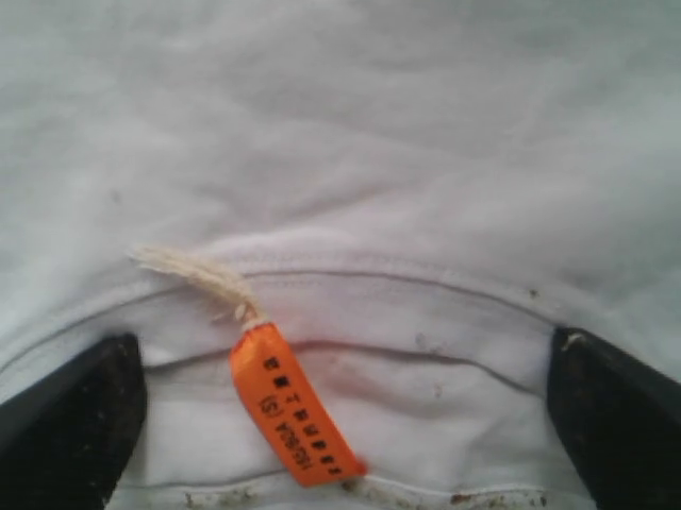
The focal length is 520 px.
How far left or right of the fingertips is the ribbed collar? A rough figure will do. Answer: right by 1 inch
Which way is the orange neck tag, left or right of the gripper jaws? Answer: left
